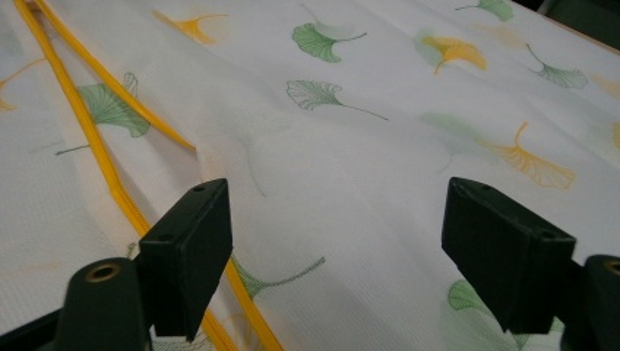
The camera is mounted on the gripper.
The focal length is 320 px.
In the comparison between the spot at x=89, y=157 and the spot at x=588, y=167, the closer to the camera is the spot at x=89, y=157.
Looking at the spot at x=133, y=94 and the spot at x=288, y=323, the camera sits closer to the spot at x=288, y=323.
Measured from the camera, the spot at x=404, y=148 is 19.6 cm away.
Relative to the camera, the spot at x=483, y=82 sits at a depth of 25.2 cm.
Between the spot at x=89, y=157 and the spot at x=588, y=167, the distance is 30.2 cm.
